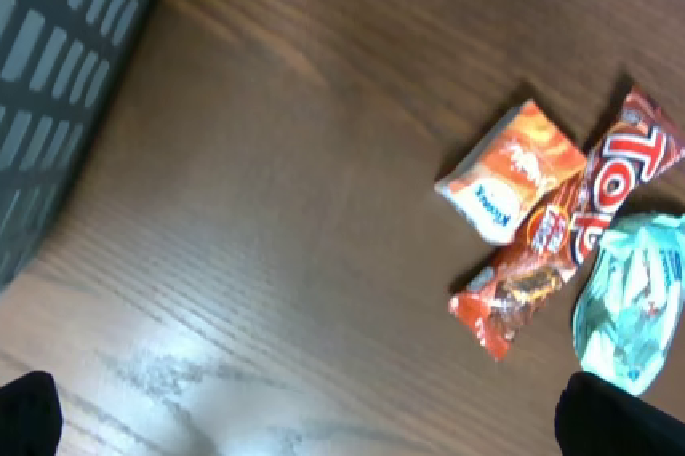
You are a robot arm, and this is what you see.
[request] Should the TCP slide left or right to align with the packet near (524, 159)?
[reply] Right.
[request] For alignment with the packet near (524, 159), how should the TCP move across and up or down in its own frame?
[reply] 12.6 cm right, 2.9 cm down.
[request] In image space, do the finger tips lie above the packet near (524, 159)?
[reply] No.
